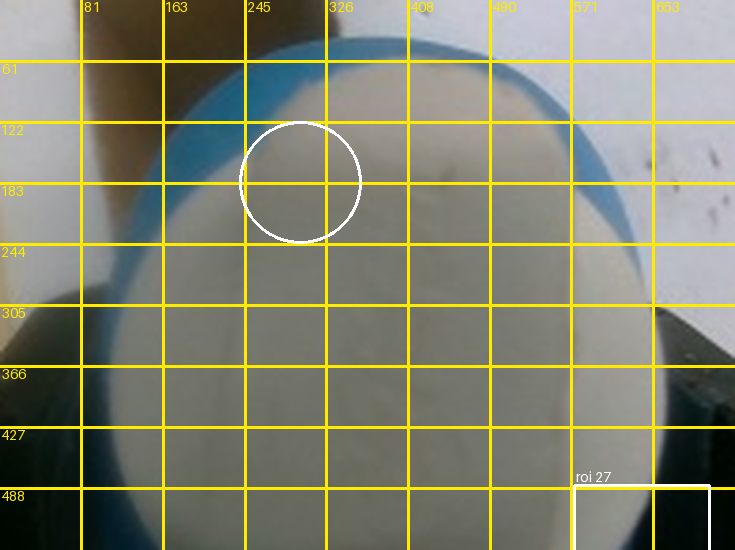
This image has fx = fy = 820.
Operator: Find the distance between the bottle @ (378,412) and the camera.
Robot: About 0.067 meters
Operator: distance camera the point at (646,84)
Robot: About 0.463 meters
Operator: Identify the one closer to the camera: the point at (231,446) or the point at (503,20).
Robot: The point at (231,446)
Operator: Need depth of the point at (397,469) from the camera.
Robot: About 0.067 meters
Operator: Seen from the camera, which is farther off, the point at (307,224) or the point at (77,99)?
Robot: The point at (77,99)
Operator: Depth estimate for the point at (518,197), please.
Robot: About 0.068 meters
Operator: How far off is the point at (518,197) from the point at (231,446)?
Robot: About 0.031 meters
